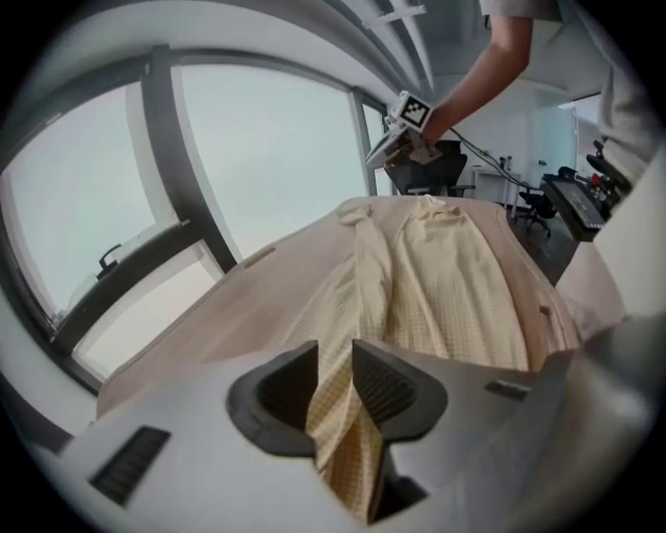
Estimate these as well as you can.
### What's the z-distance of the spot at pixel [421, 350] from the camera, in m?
0.153 metres

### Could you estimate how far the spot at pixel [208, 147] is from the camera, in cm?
50.8 centimetres

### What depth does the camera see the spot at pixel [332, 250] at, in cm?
40.6 centimetres

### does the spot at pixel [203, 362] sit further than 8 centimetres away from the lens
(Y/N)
Y

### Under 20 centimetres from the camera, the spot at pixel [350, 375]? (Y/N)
Y

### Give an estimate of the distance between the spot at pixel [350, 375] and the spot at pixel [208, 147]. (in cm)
96.8 centimetres

